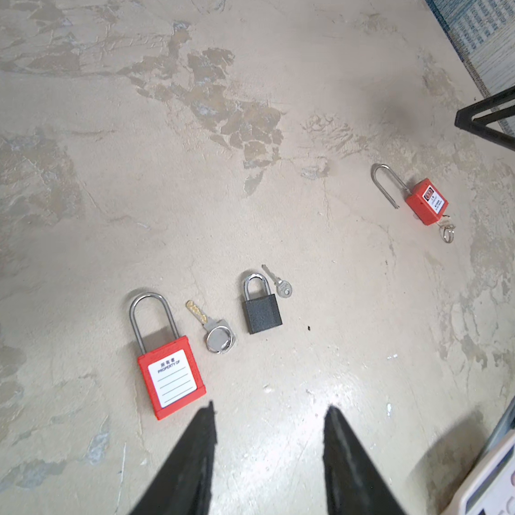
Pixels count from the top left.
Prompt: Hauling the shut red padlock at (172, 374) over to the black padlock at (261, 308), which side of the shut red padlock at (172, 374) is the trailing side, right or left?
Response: left

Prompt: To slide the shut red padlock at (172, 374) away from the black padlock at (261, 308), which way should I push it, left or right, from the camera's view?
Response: left

